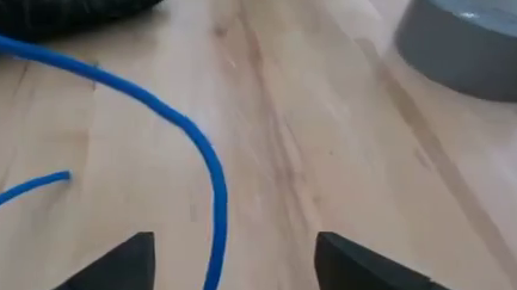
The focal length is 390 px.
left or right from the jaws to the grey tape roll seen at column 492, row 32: Right
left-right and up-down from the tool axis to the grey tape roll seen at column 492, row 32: 18.9 cm right, 6.2 cm up
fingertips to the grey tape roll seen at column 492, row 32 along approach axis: 18.9 cm
